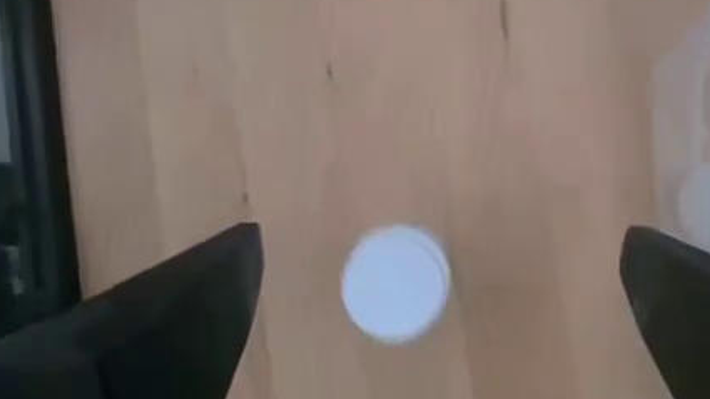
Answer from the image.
the surface at column 214, row 379 camera depth: 3.5 inches
sensor-to-surface at column 605, row 252 distance: 9.4 inches
the surface at column 24, row 64 camera range: 11.3 inches
camera range to the surface at column 65, row 294: 11.0 inches
